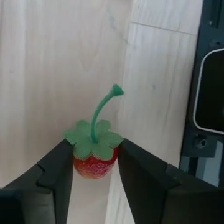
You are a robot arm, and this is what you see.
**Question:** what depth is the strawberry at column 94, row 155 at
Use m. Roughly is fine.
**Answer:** 0.10

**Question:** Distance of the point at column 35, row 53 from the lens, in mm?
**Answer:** 99

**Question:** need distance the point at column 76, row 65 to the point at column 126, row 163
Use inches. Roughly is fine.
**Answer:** 2

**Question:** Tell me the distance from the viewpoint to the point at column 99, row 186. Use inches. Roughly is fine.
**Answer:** 5

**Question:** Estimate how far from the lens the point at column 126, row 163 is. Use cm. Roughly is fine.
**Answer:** 9

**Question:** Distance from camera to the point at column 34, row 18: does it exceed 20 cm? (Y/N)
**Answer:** N

